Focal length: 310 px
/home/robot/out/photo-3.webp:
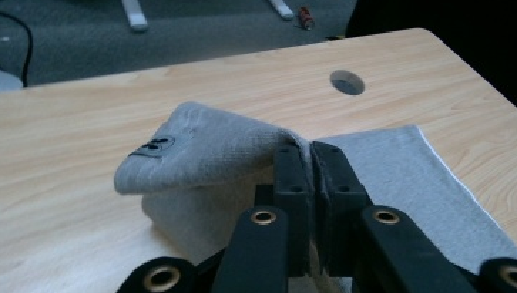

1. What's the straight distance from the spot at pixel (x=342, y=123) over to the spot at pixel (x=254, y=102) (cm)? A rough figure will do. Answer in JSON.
{"value_cm": 11}
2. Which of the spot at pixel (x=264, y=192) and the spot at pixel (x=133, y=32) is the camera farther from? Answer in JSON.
{"value": "spot at pixel (x=133, y=32)"}
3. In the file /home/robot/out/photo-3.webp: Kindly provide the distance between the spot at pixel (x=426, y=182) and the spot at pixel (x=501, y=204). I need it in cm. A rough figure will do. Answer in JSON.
{"value_cm": 9}
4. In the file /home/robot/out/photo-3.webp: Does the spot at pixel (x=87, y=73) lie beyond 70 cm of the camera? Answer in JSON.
{"value": true}
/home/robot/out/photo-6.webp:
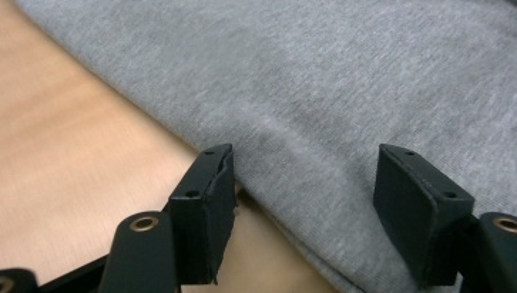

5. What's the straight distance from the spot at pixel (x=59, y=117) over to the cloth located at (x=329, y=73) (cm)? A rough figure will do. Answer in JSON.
{"value_cm": 11}
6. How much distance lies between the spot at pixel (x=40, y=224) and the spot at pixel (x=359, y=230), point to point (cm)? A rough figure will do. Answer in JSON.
{"value_cm": 10}
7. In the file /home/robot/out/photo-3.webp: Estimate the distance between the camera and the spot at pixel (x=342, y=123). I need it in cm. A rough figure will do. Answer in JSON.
{"value_cm": 37}
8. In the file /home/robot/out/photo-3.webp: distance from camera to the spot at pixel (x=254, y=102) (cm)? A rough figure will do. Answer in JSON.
{"value_cm": 36}
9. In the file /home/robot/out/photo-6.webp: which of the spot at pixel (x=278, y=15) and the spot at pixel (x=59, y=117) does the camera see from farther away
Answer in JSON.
{"value": "spot at pixel (x=278, y=15)"}
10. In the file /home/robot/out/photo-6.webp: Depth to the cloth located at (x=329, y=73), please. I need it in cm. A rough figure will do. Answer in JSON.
{"value_cm": 12}
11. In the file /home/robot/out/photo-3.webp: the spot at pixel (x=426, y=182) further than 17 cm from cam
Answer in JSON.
{"value": true}
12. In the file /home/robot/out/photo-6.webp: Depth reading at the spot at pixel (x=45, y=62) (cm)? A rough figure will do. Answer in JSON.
{"value_cm": 14}
